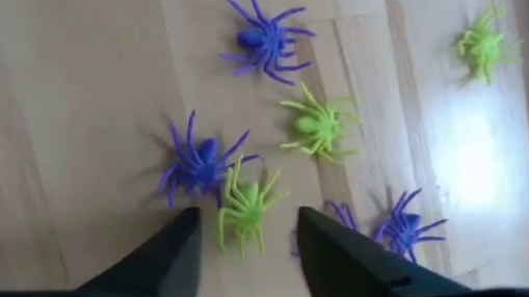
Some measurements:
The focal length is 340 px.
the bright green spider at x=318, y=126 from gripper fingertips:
4 cm.
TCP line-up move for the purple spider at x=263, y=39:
0 cm to the right, then 5 cm up.
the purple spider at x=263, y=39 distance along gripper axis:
3 cm.
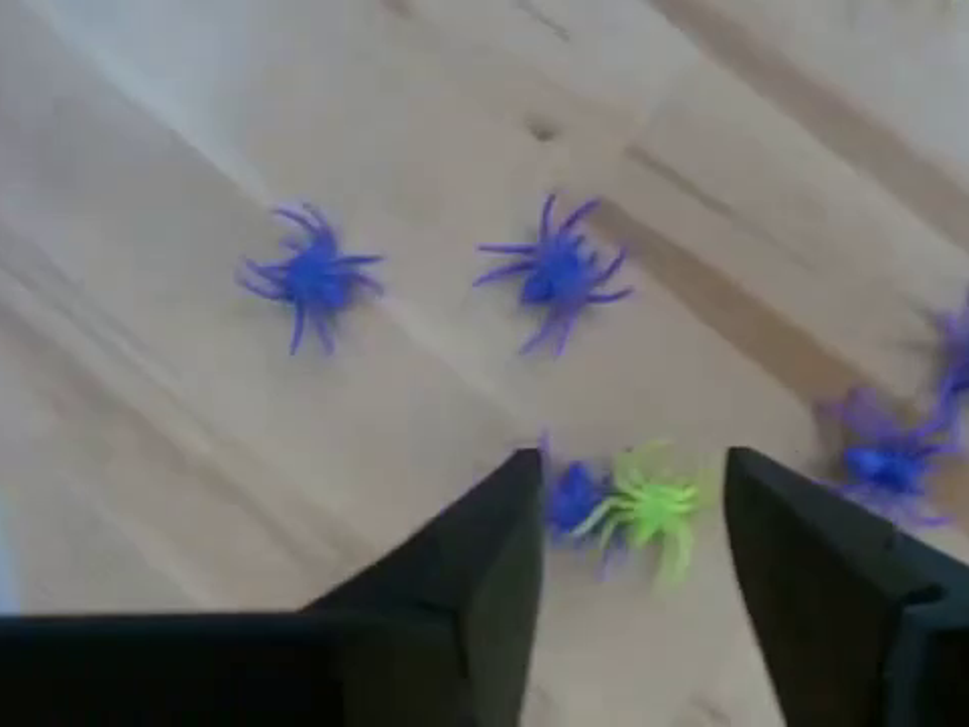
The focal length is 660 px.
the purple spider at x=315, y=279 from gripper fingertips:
9 cm.
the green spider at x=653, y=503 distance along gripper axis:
3 cm.
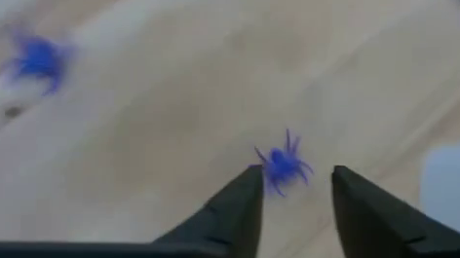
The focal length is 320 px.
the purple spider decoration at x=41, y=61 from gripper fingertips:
13 cm.
